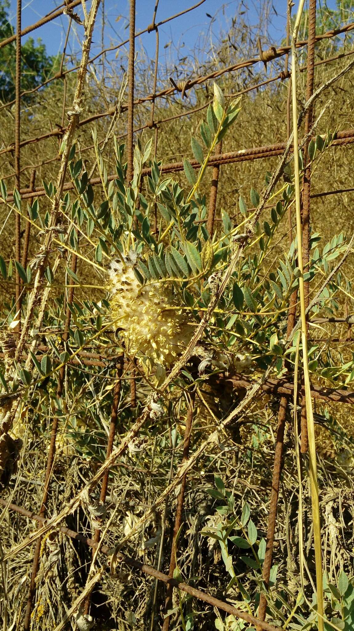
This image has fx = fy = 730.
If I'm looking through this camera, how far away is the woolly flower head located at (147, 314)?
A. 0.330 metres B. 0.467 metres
B
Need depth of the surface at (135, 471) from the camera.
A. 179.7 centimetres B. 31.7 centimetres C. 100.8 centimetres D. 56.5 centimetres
D
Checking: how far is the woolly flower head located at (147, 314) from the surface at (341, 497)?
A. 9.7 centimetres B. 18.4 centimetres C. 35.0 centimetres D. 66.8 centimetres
B
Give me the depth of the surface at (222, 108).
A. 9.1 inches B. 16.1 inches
B
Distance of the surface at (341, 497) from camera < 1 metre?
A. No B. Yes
B
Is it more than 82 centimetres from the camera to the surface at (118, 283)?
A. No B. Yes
A
